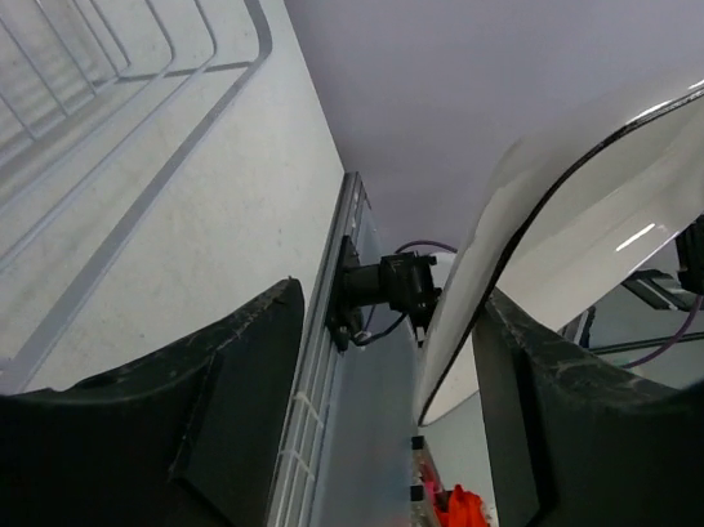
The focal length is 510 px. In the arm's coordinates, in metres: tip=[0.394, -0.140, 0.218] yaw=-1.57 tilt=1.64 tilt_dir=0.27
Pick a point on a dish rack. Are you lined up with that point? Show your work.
Dish rack: pixel (136, 28)
Going straight down, the gripper lands: left of the picture
Offset right in the picture: about -0.060 m (as if seen from straight overhead; perspective puts the point's pixel right of the landing spot)
Offset up in the picture: about 0.296 m
Picture right, in the arm's axes = (cos(yaw), sin(yaw)) = (cos(-1.57), sin(-1.57)) = (0.001, -1.000)
Picture up, in the arm's axes = (-sin(yaw), cos(yaw)) = (1.000, 0.001)
Move = offset right * picture right + offset up * picture up = -0.060 * (0.001, -1.000) + 0.296 * (1.000, 0.001) = (0.296, 0.060) m
New position = tip + move = (0.394, -0.140) + (0.296, 0.060) = (0.690, -0.080) m
Distance to move = sqrt(0.296^2 + 0.060^2) = 0.302 m
Lined up (within 0.02 m)? 0.302 >= 0.02, so no
